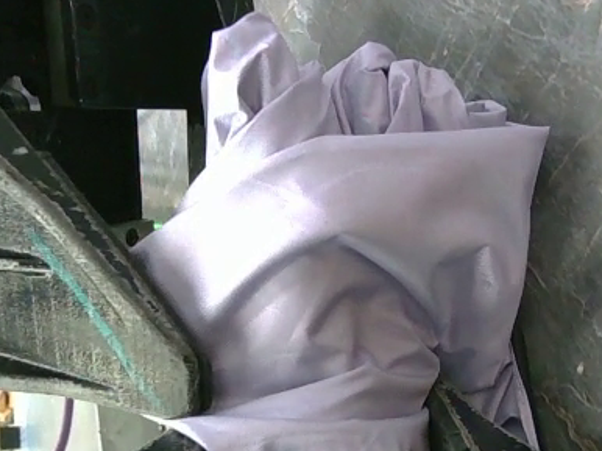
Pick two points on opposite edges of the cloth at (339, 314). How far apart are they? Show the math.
Real size ≈ 6.8 cm
Opposite edges: (174, 308), (514, 322)
Size in pixels = √((514 − 174)² + (322 − 308)²) = 340 px
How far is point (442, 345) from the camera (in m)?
0.12
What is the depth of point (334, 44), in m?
0.20
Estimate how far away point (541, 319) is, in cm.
13.5
